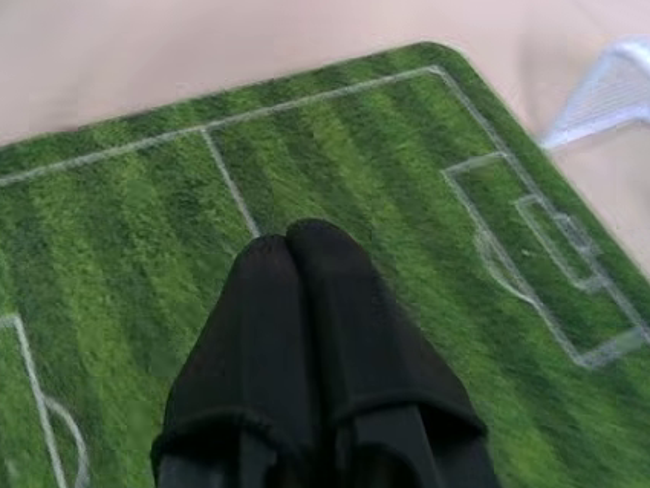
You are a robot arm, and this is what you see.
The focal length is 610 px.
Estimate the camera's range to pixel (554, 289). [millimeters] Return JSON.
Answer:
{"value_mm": 211}
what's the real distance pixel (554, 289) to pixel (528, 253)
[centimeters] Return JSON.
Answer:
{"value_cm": 1.5}
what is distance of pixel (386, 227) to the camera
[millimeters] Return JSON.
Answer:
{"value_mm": 207}
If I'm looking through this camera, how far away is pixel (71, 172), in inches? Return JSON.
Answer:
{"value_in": 6.9}
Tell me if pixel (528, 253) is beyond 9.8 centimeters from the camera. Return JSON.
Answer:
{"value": true}
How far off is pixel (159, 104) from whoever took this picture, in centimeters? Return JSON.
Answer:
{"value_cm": 21.0}
